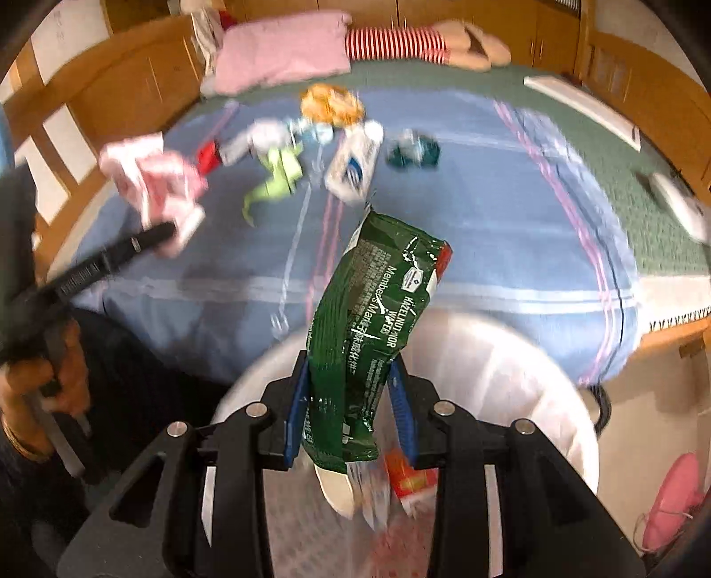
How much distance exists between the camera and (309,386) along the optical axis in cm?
10.3

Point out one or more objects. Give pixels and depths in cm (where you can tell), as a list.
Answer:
- light green wrapper (278, 178): 34.2 cm
- teal wrapper (413, 154): 32.4 cm
- white-lined trash bin (511, 369): 16.4 cm
- green wafer packet (378, 311): 10.4 cm
- pink slipper (671, 503)
- white-and-blue box (356, 165): 31.9 cm

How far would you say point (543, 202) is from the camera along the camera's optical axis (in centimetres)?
29.5

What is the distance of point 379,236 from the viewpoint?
0.11 metres

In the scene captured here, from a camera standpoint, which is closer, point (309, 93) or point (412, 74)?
point (309, 93)

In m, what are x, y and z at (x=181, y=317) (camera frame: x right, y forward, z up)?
(-0.194, 0.267, -0.033)

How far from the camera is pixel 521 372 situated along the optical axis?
0.518 ft

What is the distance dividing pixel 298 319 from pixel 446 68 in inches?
39.65

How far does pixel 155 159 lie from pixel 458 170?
0.36 metres

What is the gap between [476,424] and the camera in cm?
6.8

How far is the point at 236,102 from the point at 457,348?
2.672ft

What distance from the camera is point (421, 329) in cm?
18.7

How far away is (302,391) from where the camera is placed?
92 mm

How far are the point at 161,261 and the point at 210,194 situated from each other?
0.442 ft

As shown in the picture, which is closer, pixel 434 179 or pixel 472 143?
pixel 434 179

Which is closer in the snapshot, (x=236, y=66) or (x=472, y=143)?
(x=472, y=143)

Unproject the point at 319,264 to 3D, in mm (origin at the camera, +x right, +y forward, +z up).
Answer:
(-33, 276, 24)

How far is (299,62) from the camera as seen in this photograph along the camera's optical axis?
0.66m
